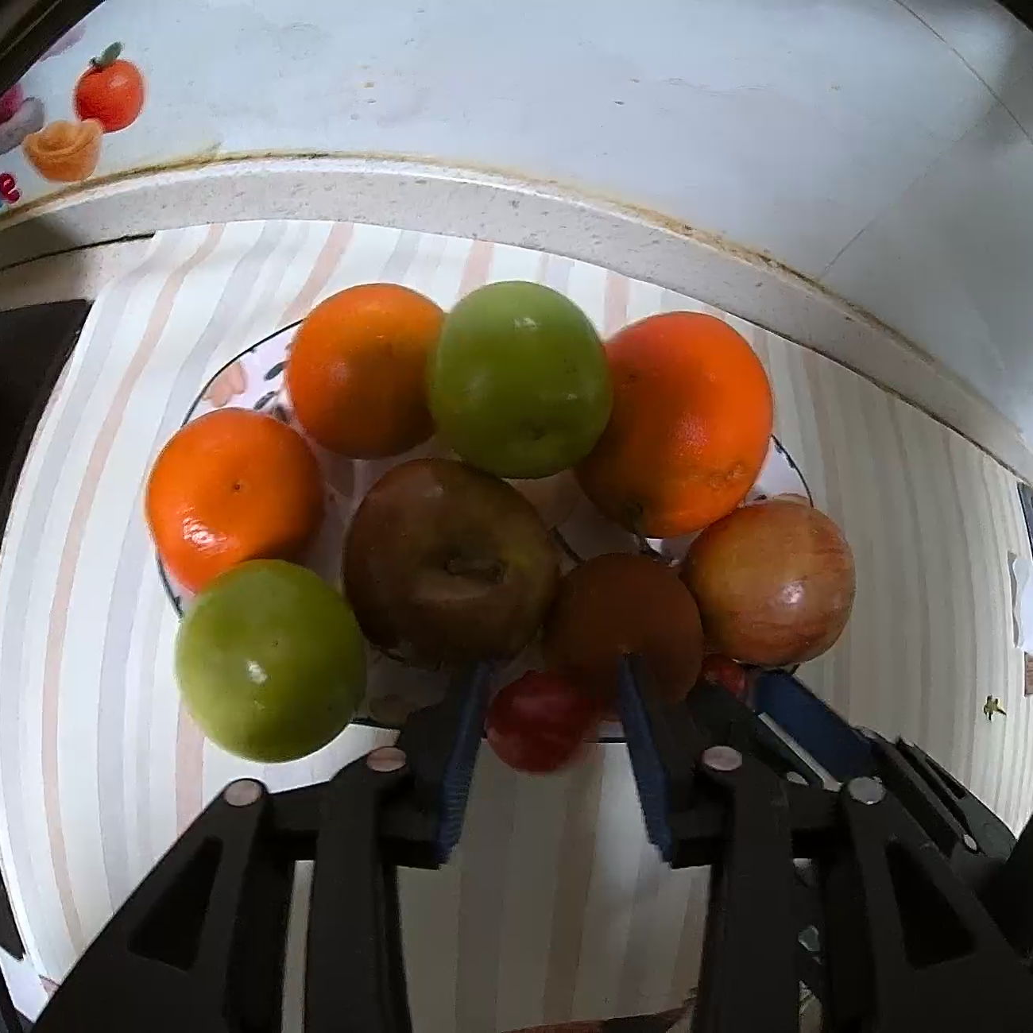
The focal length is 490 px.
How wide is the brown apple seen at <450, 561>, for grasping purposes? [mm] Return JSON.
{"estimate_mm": 60}

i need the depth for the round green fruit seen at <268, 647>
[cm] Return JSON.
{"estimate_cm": 9.0}

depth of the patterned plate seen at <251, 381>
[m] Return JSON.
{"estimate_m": 0.162}

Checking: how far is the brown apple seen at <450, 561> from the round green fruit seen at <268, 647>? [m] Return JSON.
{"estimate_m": 0.051}

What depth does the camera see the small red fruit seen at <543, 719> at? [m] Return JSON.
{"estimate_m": 0.125}

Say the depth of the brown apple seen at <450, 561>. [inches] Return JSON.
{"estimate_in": 4.9}

